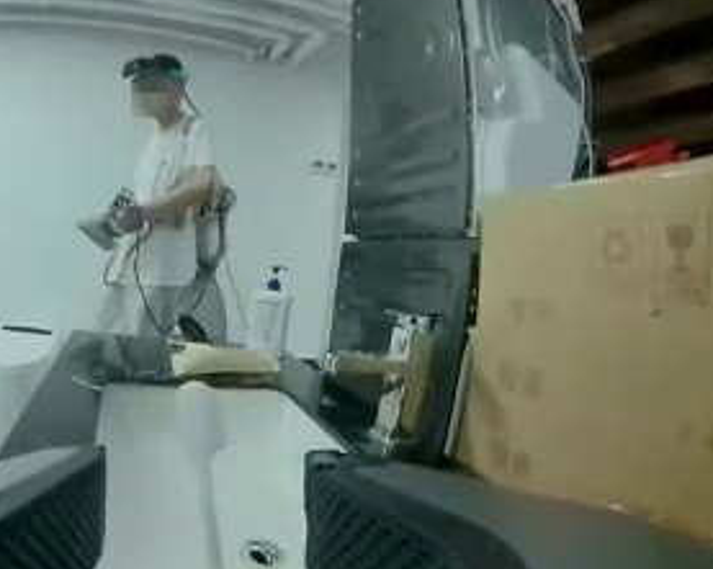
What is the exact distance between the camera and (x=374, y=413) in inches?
23.77

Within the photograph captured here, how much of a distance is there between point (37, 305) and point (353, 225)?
1979 millimetres

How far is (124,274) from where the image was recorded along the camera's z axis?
1.225 meters

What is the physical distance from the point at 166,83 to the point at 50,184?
50.50 inches

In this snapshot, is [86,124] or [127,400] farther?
[86,124]

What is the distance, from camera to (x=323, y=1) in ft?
6.524

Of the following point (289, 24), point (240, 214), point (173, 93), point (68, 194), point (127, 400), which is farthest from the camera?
point (240, 214)

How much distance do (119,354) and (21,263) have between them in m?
1.887

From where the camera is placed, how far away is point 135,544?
0.221 metres

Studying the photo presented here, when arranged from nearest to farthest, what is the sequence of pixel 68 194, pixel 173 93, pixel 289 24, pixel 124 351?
pixel 124 351, pixel 173 93, pixel 68 194, pixel 289 24

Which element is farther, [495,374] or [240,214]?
[240,214]

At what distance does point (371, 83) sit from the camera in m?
1.114

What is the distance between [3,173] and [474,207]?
2455 millimetres

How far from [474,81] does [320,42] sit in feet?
6.226

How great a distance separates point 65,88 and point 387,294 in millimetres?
2300

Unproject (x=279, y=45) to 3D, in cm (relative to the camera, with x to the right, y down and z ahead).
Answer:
(-41.7, -160.9, 234.5)

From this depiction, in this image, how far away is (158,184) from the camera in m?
1.244

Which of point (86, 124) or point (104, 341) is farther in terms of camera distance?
point (86, 124)

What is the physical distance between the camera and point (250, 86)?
2438 millimetres

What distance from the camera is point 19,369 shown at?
4.229 ft

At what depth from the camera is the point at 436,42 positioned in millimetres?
894

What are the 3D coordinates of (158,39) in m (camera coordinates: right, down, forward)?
(-1.182, -1.645, 2.046)

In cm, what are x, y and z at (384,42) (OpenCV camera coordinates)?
(12.2, -68.3, 105.3)
